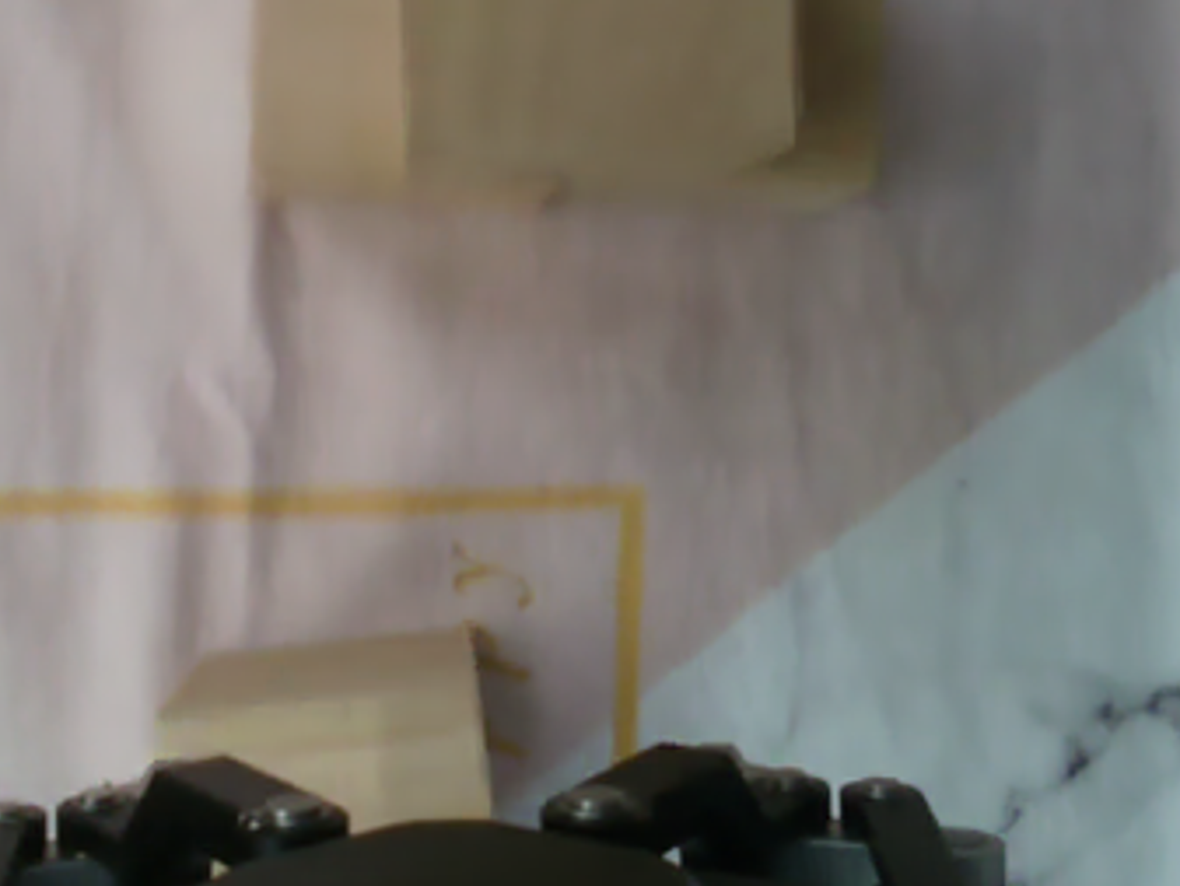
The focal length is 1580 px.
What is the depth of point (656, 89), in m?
0.235
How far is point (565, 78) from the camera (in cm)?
23.4
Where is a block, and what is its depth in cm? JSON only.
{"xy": [348, 716], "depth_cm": 29.4}
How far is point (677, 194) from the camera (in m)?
0.349
